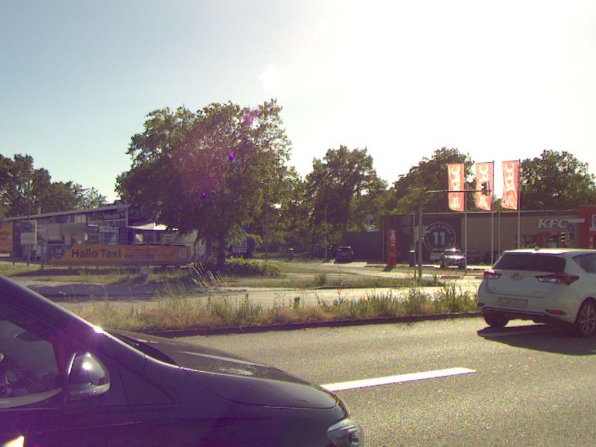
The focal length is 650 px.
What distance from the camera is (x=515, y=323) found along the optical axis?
1283cm

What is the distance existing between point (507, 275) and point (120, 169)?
75.7 feet

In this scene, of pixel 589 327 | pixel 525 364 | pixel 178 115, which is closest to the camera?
pixel 525 364

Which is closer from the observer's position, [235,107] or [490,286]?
[490,286]

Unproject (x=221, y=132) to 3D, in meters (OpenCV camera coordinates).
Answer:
(-3.94, -4.48, 32.82)

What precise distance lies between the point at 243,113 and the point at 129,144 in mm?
5705

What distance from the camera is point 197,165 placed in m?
29.8

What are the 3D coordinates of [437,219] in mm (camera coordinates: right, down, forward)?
(15550, -423, 79849)

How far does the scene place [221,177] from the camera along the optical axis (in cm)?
3040

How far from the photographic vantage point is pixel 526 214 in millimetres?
78882

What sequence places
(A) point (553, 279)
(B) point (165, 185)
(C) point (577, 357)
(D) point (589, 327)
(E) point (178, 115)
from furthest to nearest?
(E) point (178, 115) > (B) point (165, 185) > (D) point (589, 327) > (A) point (553, 279) > (C) point (577, 357)

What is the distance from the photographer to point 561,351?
381 inches

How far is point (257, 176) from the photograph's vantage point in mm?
32270

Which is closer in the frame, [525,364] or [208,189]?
[525,364]

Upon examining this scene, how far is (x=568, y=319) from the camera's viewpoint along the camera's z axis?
38.9 ft

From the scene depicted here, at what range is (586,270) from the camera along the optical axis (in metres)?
12.2

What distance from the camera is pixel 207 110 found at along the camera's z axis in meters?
31.5

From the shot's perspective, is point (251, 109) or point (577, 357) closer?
point (577, 357)

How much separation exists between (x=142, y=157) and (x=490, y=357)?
23022 millimetres

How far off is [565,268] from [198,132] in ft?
72.7

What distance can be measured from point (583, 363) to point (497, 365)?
128cm

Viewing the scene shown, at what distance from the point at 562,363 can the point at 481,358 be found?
919 millimetres

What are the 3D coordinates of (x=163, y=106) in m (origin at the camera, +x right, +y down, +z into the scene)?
(-6.27, -5.23, 29.58)
